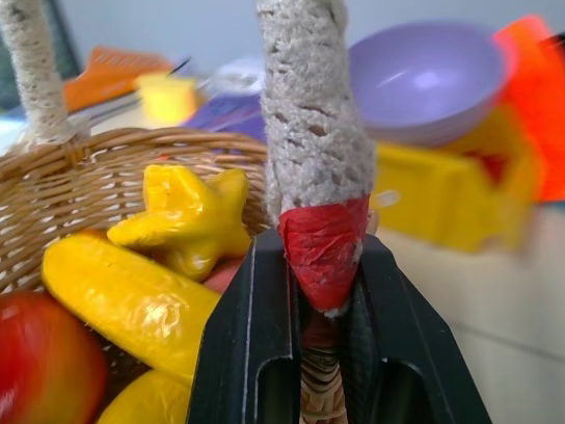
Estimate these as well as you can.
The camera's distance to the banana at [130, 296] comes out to 6.4 inches.
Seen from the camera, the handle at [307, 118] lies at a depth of 2.5 inches.
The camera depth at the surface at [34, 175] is 8.2 inches.
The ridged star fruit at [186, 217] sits 6.8 inches from the camera.
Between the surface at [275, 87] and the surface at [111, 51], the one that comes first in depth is the surface at [275, 87].
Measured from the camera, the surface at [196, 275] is 7.0 inches away.
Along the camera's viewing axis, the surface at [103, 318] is 6.4 inches out.
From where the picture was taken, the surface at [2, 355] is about 6.1 inches away.
